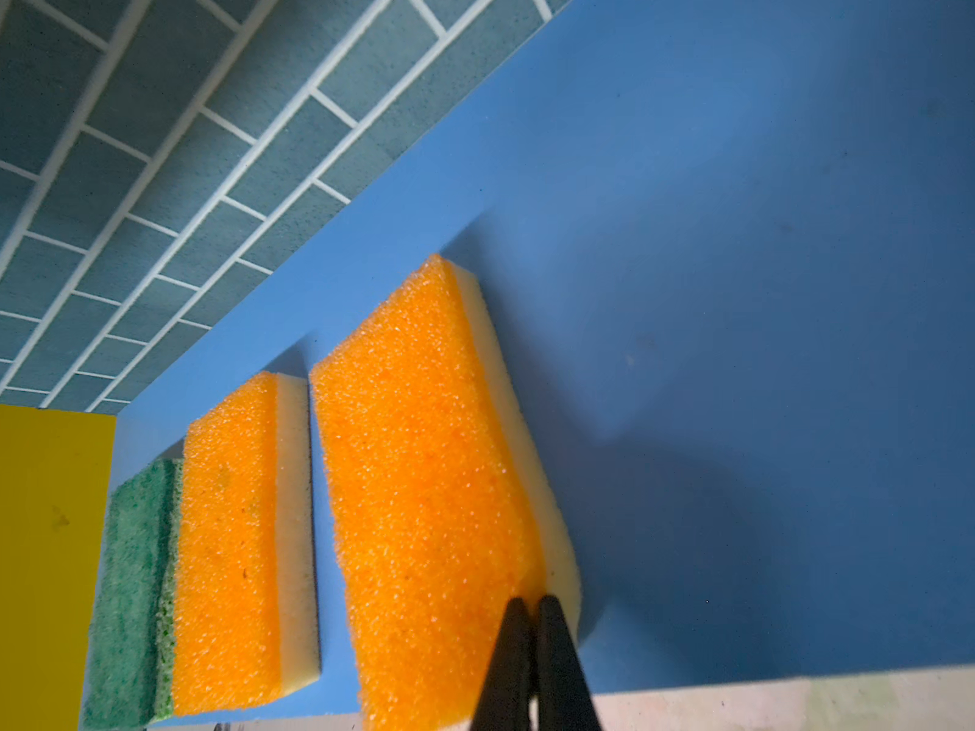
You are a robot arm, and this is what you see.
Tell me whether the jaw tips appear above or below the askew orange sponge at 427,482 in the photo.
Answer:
In the photo, the jaw tips are below the askew orange sponge at 427,482.
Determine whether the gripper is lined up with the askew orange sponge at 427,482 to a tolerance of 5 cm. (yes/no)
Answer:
yes
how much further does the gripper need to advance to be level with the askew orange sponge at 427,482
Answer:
Looks like 1.1 in.
